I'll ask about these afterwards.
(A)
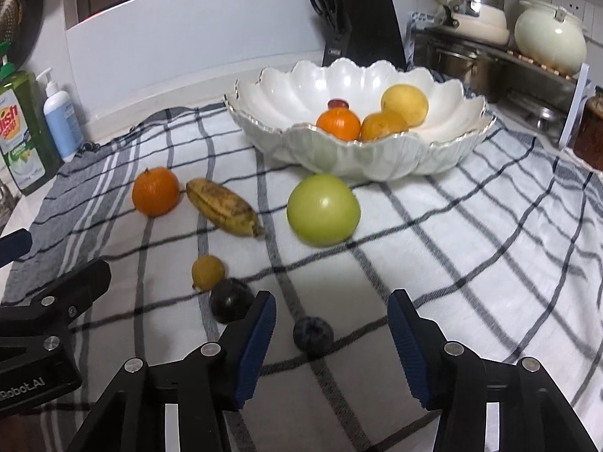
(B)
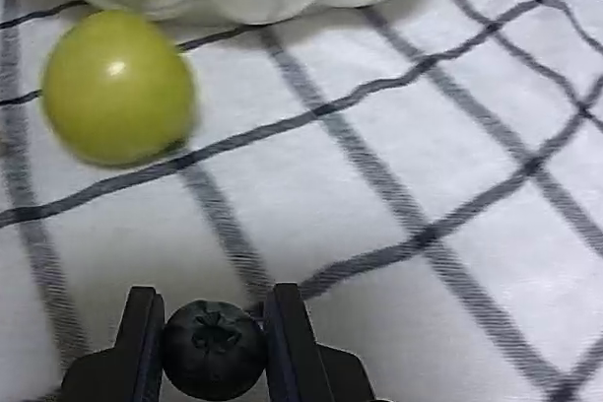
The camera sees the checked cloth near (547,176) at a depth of 18.7cm.
